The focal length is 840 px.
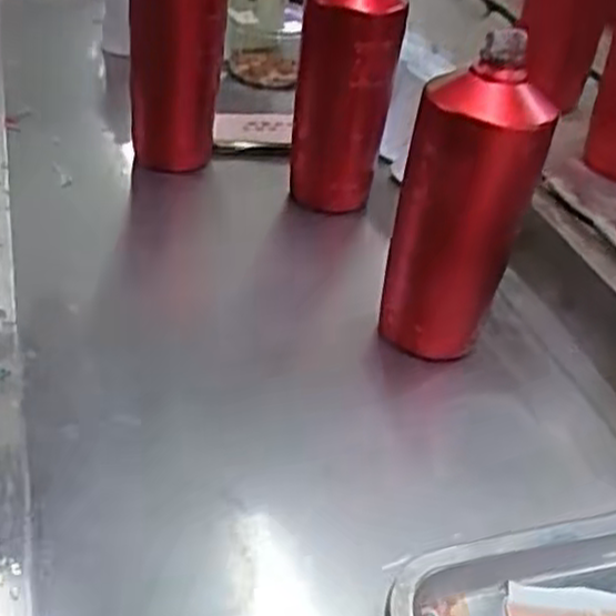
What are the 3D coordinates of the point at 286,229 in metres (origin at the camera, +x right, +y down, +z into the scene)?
(-0.019, -0.071, 0.776)

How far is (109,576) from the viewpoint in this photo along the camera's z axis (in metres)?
0.418

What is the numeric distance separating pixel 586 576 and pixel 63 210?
562 millimetres

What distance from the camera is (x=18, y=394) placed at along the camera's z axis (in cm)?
52.1

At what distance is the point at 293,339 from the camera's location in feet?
2.076

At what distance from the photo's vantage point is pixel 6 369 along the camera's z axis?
21.34 inches

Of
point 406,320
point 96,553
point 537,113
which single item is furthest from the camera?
point 406,320

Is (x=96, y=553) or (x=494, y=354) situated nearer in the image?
(x=96, y=553)

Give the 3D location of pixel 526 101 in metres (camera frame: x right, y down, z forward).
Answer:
(0.132, -0.124, 0.526)

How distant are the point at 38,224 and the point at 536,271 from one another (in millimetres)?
482

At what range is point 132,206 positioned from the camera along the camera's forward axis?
0.826m

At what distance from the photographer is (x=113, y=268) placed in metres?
0.871

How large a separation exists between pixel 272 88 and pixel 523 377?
57.4 centimetres

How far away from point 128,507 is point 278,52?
0.787m

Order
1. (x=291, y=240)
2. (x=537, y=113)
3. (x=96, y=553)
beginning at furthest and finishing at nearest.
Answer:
(x=291, y=240)
(x=537, y=113)
(x=96, y=553)

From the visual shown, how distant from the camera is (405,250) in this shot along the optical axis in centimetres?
58.7

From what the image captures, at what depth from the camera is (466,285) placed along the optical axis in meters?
0.581

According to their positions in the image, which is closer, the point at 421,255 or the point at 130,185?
the point at 421,255

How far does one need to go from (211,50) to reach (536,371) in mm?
403

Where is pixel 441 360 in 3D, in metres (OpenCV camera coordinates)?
(0.095, 0.038, 0.608)

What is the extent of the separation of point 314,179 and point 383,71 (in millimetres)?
114

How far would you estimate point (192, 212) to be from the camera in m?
0.840

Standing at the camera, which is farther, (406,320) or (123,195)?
(123,195)
